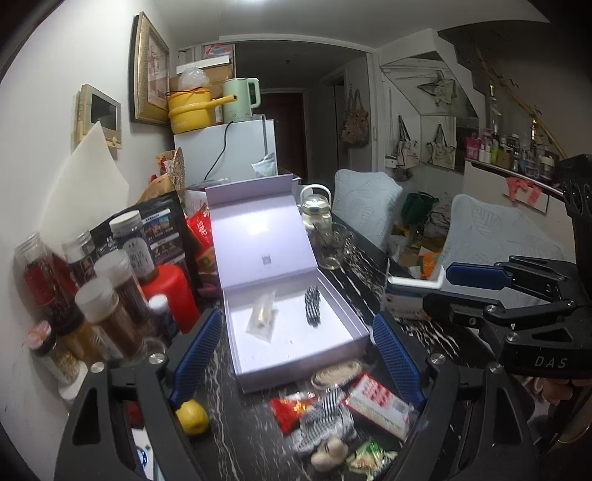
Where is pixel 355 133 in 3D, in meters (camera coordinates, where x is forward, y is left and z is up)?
(2.098, -0.640, 1.228)

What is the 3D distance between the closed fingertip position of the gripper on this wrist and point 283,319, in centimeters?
34.6

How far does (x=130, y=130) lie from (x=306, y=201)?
2.246ft

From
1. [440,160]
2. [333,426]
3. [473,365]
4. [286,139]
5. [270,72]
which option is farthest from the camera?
[286,139]

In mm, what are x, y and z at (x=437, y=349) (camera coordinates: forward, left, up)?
(340, -273, -188)

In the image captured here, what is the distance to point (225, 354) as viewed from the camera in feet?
1.246

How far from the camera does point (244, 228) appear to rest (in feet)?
1.745

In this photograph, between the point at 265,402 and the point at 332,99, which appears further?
the point at 332,99

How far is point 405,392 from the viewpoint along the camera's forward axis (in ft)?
0.203

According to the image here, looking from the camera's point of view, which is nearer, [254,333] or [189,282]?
[254,333]

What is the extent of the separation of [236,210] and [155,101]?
0.738 meters

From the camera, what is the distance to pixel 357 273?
0.590 m

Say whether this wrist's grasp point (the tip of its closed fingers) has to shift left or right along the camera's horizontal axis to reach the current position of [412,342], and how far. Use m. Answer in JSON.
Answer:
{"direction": "right", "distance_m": 0.048}

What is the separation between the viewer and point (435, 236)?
1.837 meters

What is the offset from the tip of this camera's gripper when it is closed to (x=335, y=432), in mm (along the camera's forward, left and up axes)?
(68, -47, -178)

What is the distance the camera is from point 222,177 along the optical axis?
3.462ft

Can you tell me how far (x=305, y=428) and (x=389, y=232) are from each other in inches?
26.06

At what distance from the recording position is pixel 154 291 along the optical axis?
0.317 metres

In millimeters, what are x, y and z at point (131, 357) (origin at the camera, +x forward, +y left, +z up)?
(218, 216, -143)

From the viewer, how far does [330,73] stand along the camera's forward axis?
2.309 m

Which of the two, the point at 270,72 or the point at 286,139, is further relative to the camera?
the point at 286,139

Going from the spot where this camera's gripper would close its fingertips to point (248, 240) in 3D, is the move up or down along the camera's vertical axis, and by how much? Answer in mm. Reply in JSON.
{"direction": "up", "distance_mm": 57}

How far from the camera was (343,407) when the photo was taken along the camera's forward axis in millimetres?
234

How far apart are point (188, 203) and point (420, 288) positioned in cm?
67.0

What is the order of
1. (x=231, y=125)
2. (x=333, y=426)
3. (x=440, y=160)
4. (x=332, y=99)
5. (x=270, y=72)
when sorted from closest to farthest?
(x=333, y=426) < (x=231, y=125) < (x=440, y=160) < (x=270, y=72) < (x=332, y=99)

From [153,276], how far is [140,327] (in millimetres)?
98

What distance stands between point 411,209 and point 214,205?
2.047 metres
